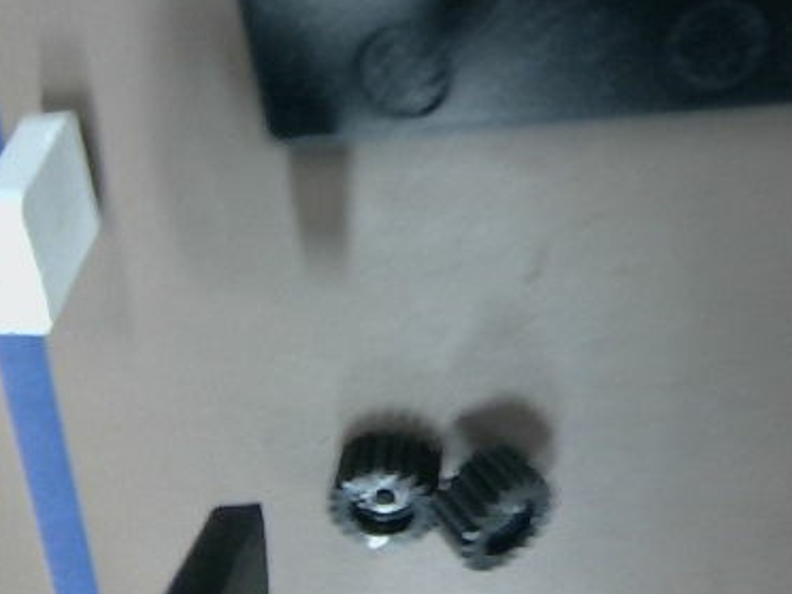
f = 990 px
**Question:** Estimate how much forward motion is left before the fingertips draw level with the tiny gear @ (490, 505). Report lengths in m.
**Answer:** 0.023 m

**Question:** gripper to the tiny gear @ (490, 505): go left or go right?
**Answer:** Left

